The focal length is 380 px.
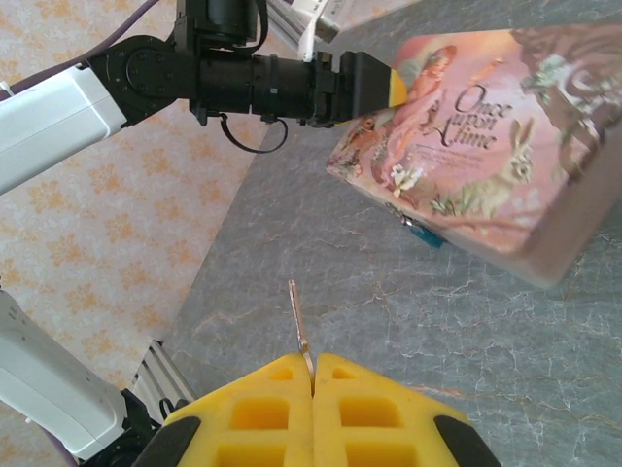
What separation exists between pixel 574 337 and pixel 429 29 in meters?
0.46

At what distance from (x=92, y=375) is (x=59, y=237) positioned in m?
0.33

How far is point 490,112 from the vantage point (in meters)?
0.30

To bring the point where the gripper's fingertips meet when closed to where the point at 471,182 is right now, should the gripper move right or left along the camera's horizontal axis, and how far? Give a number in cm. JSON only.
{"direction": "right", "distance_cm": 11.8}

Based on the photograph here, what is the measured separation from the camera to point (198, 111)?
0.35 meters

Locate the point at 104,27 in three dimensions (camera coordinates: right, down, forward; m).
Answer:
(-0.361, -0.347, 0.645)

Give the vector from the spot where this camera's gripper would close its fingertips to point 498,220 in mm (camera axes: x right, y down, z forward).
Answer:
(125, -42, 165)

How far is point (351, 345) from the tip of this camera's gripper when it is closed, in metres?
0.33

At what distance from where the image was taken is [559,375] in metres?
0.27

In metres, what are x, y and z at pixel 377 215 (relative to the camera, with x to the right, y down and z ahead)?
(0.076, -0.018, 0.464)

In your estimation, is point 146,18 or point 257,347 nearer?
point 257,347

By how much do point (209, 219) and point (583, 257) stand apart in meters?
0.67

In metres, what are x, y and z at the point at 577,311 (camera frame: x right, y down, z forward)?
(0.193, 0.060, 0.276)

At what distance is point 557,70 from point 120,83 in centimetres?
32.8

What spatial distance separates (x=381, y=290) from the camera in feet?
1.35

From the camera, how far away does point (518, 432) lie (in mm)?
271

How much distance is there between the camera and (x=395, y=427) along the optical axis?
0.215 feet

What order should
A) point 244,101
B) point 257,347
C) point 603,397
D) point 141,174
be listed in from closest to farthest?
point 603,397
point 244,101
point 257,347
point 141,174

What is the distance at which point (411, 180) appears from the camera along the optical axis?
1.083 ft

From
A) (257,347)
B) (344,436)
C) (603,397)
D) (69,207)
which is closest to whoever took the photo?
(344,436)

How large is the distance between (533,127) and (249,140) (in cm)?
65.0

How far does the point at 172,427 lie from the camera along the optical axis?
61mm

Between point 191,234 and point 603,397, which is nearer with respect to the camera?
point 603,397

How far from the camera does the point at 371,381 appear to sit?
7.6 cm

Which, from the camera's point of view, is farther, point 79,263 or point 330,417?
point 79,263

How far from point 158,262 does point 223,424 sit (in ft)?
2.46

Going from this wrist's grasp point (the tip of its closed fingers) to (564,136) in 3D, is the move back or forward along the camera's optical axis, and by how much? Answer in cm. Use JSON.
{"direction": "forward", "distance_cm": 15.7}
